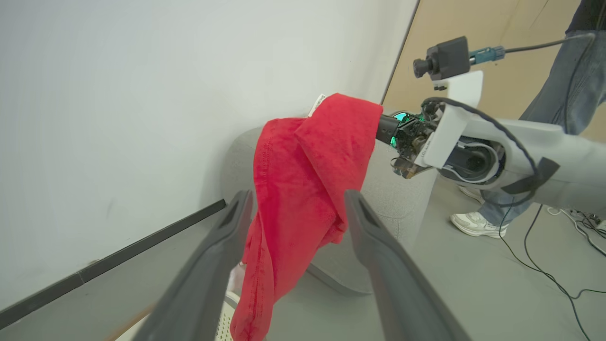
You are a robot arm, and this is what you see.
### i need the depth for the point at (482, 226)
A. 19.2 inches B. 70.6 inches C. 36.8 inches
C

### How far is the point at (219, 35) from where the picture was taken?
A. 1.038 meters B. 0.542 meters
B

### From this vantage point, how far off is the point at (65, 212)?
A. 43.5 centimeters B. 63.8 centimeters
A

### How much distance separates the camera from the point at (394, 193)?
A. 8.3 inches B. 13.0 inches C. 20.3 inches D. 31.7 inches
C

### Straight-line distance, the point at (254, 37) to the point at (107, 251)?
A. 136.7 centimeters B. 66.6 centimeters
B

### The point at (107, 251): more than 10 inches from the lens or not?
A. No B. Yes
B

